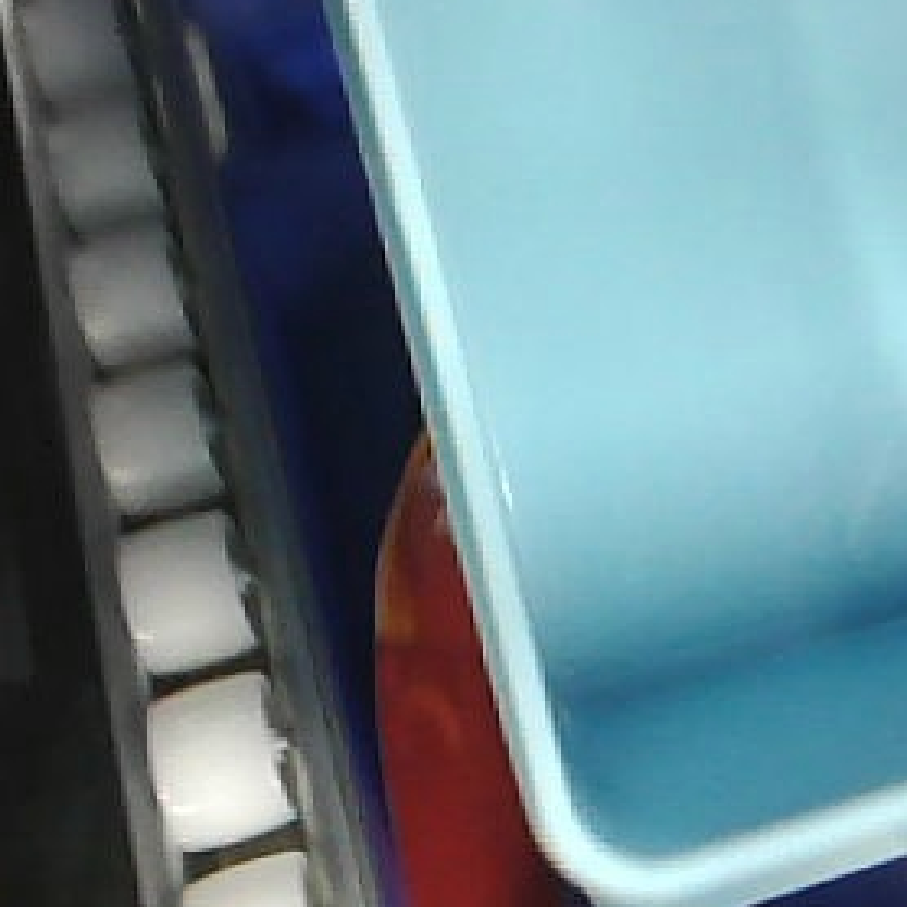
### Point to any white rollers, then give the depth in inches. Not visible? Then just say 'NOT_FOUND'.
<200, 748>, 12.2 in

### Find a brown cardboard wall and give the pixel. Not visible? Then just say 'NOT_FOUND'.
NOT_FOUND

